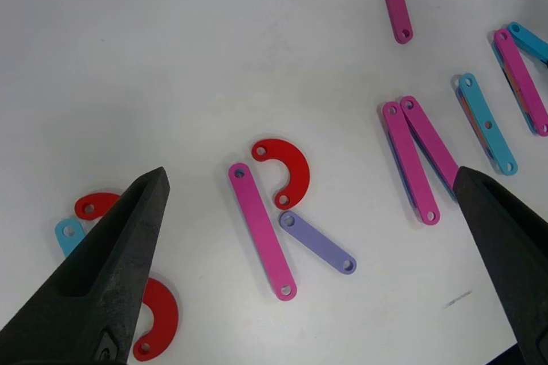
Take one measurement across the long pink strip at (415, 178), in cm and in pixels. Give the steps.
Real size ≈ 12.9 cm
Edges: (388, 103), (432, 224)
Size in pixels = √((432 − 388)² + (224 − 103)²) = 129 px
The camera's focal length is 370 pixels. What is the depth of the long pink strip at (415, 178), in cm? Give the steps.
Depth = focal length × real size / size in pixels = 370 × 12.9 / 129 = 37.0 cm
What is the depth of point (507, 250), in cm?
9.5
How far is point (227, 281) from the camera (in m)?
0.333
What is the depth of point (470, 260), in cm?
38.3
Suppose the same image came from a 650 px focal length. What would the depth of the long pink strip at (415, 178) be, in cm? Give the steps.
Depth = focal length × real size / size in pixels = 650 × 12.9 / 129 = 65.0 cm
